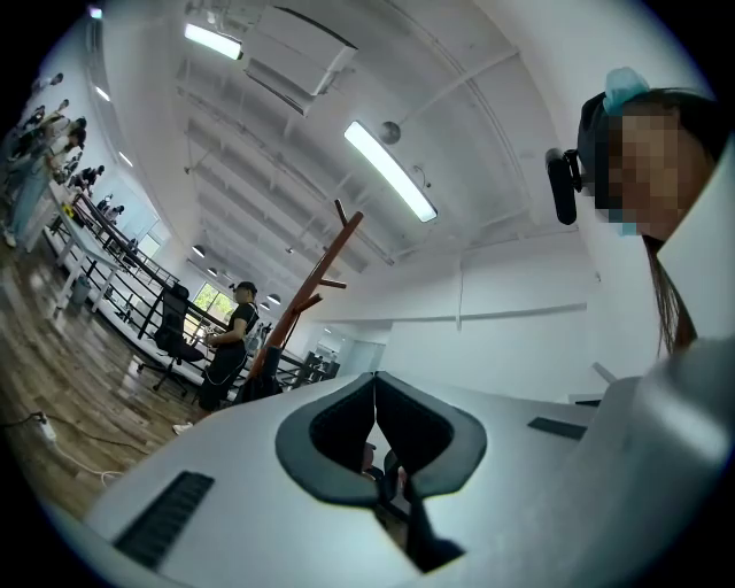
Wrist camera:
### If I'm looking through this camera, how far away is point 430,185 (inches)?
approx. 72.5 inches

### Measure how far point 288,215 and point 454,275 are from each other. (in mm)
approx. 3225 millimeters

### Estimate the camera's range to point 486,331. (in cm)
approx. 158.5 centimeters

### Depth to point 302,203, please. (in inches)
approx. 120.6 inches

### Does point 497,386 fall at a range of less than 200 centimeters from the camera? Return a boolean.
true

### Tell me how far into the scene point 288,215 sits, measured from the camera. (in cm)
approx. 317.0 centimeters

